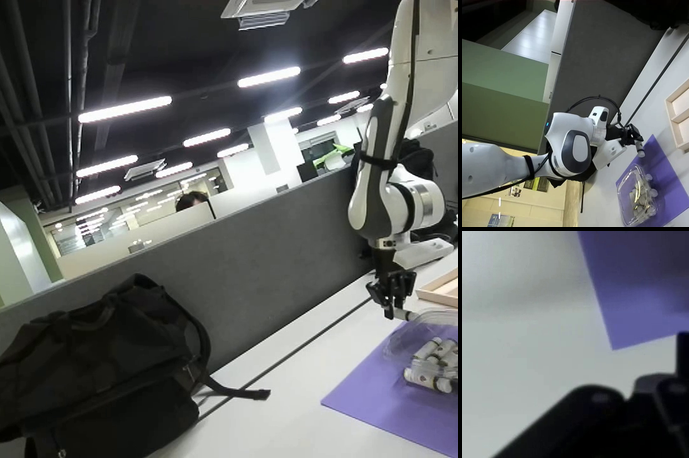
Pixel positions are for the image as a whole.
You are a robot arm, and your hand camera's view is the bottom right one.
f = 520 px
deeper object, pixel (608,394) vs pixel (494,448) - Pixel (494,448).
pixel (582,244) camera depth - 18.9 cm.
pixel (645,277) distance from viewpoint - 19.8 cm.
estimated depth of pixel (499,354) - 21.5 cm.
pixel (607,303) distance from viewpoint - 20.4 cm.
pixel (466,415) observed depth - 23.3 cm.
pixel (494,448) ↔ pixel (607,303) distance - 8.9 cm.
